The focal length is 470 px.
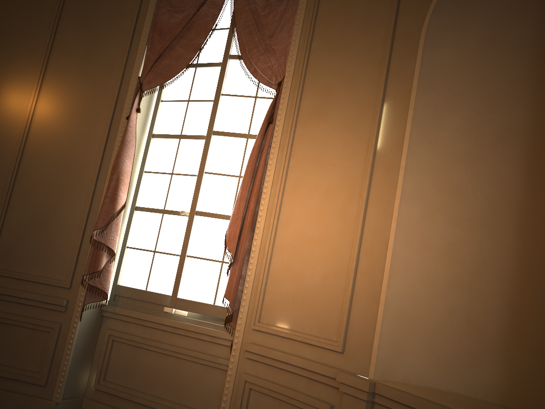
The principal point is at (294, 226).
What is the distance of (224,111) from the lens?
357 centimetres

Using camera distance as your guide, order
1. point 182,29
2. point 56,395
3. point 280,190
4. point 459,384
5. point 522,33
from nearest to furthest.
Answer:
point 459,384 → point 522,33 → point 280,190 → point 56,395 → point 182,29

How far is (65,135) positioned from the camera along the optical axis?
375 cm

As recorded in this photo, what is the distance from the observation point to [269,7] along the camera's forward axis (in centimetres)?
343

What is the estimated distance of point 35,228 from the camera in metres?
3.64

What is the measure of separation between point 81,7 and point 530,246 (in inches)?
151

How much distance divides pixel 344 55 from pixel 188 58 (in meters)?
1.38

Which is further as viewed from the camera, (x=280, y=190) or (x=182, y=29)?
(x=182, y=29)

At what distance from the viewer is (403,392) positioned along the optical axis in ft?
6.71

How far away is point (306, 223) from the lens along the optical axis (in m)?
2.82

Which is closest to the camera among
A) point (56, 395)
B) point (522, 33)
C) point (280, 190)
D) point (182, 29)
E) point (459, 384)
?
point (459, 384)

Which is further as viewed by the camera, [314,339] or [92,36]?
[92,36]

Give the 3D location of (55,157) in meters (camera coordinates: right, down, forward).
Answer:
(-1.89, -0.54, 3.72)

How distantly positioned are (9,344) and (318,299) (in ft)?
8.06

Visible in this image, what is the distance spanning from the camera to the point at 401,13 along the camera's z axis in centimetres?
268

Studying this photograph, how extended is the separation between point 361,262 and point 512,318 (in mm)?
761

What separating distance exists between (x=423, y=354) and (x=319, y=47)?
6.62 feet

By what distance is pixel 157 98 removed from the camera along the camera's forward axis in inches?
156

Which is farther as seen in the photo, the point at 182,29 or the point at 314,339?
the point at 182,29

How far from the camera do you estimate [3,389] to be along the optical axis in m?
3.45

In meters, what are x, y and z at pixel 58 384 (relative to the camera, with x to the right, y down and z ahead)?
(-1.70, 1.14, 3.41)

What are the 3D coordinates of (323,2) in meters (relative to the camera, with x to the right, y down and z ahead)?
(0.19, -1.50, 3.17)

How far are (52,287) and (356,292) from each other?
241 cm
